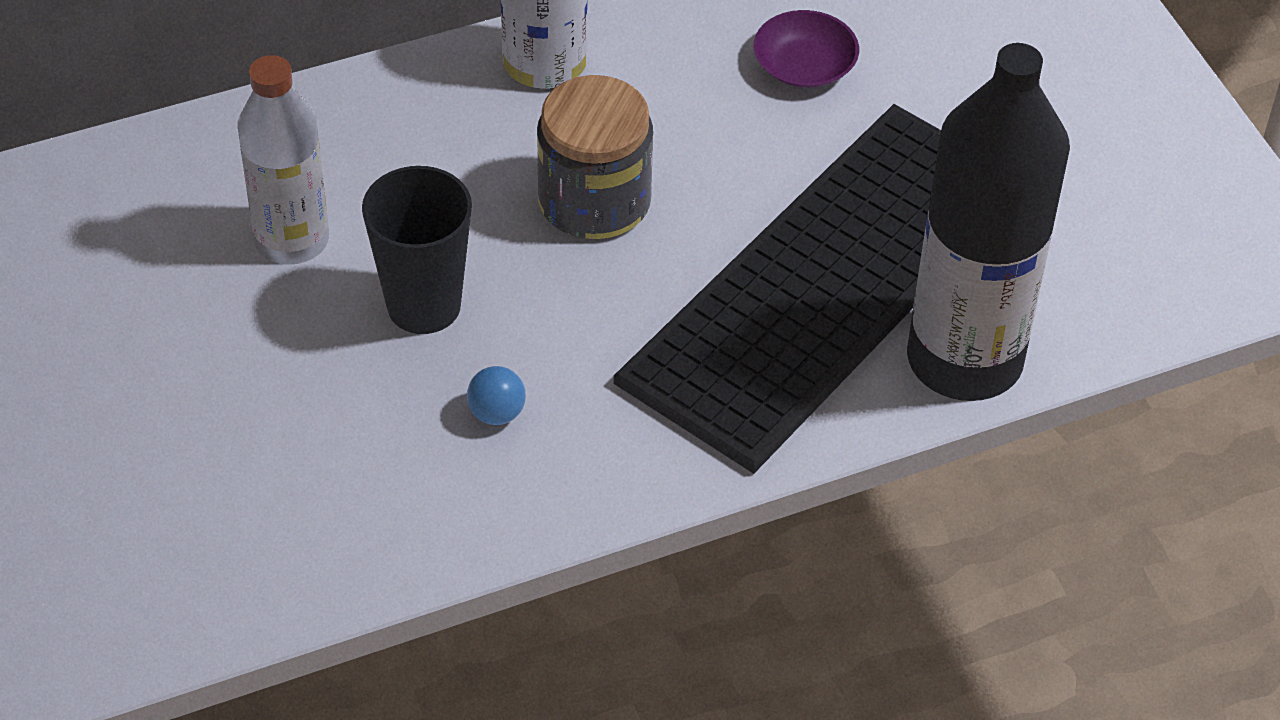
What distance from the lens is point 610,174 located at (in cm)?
198.2

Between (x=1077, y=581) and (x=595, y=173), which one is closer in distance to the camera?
(x=595, y=173)

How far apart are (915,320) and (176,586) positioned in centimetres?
56.3

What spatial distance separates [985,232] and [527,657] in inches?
34.80

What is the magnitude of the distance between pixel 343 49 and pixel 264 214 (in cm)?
43.2

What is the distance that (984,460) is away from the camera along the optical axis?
2688 millimetres

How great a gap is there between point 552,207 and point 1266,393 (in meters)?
1.026

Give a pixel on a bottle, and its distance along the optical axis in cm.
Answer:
[282, 166], 193.8 cm

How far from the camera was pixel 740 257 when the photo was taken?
2018 mm

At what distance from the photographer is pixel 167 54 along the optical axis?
7.552ft

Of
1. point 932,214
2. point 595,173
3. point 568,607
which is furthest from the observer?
point 568,607

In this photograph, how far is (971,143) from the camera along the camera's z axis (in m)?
1.771

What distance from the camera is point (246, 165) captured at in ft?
6.409

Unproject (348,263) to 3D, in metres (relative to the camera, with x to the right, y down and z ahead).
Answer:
(-0.223, -0.074, 2.025)

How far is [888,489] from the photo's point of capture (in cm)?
266.4

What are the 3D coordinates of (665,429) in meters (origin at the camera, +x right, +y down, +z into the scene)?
(0.019, 0.051, 1.932)

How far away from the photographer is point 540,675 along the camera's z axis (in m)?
2.521

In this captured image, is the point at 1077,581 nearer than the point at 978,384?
No
